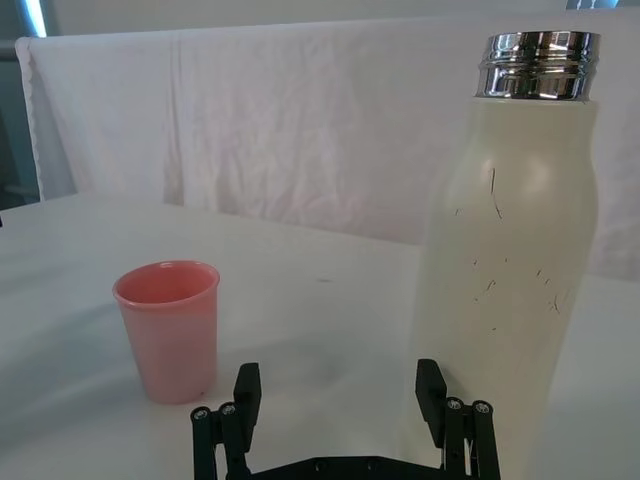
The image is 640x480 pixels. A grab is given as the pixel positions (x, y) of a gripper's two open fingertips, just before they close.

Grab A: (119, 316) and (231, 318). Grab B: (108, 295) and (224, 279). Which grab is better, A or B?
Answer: A

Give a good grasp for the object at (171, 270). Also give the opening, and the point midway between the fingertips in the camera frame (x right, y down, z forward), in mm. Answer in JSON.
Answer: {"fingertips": [[102, 330], [237, 307]], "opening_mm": 89, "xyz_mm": [-105, 50, 274]}

